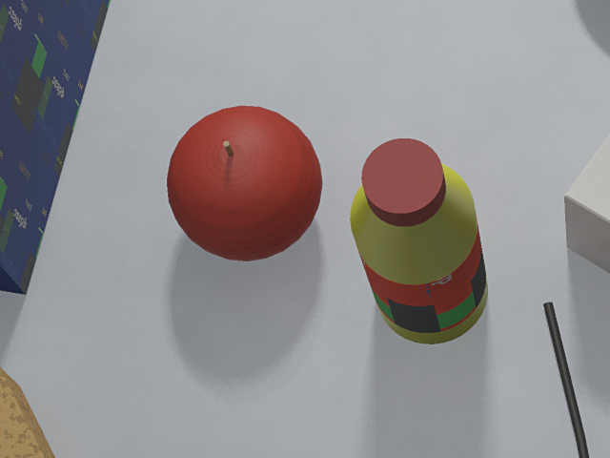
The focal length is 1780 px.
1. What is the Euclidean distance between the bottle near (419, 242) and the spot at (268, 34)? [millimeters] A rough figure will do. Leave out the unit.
193
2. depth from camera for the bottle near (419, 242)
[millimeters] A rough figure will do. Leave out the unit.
665
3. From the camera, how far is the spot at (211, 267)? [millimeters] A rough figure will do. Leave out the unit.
783
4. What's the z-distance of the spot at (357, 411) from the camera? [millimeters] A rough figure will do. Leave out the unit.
748
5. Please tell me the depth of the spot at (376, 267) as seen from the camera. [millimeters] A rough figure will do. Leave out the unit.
684
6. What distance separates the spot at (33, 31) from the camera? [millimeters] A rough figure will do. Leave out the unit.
755
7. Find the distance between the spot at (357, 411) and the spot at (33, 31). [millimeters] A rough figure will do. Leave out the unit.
211
